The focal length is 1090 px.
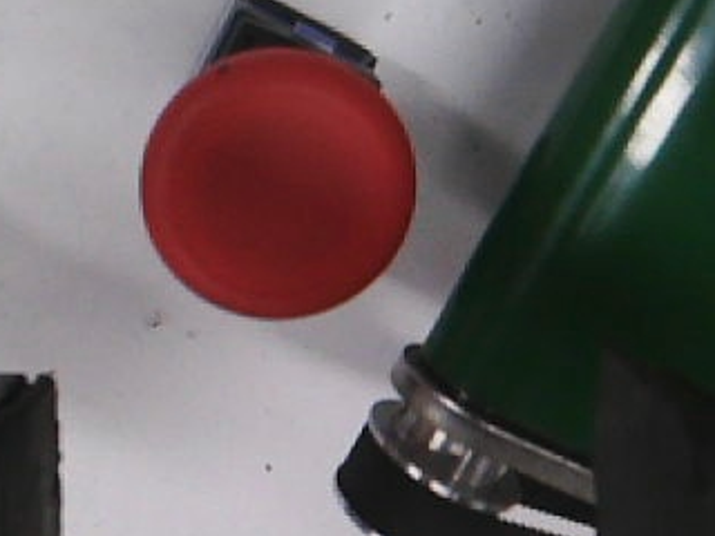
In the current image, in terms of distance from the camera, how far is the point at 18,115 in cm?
21.7

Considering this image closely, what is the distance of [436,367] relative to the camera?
0.175 m

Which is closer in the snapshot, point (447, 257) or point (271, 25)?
point (271, 25)

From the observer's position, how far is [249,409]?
0.242m

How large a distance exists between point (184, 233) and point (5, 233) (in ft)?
0.288

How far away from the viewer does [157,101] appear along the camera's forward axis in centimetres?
21.9

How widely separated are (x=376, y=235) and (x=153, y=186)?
0.032 meters

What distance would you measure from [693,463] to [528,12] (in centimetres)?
13.8

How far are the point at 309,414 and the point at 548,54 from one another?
0.093 m

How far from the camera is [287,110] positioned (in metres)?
0.146

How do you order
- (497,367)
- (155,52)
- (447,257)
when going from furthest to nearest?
(447,257), (155,52), (497,367)

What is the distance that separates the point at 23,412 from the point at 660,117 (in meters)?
0.099

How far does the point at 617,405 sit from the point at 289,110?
57 millimetres

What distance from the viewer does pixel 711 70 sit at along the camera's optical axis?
0.518 feet

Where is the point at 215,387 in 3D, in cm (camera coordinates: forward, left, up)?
(24.0, 3.1, -2.6)

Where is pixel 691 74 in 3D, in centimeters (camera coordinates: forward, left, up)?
(15.9, -4.8, 2.8)

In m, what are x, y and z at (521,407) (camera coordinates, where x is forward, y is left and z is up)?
(0.170, -0.025, -0.021)

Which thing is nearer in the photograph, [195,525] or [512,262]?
[512,262]

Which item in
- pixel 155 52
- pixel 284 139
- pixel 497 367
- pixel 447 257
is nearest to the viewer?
pixel 284 139

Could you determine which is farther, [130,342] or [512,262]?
[130,342]

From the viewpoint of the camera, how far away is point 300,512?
0.826 feet

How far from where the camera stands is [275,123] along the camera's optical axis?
0.147 m

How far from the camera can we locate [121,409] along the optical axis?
239 millimetres
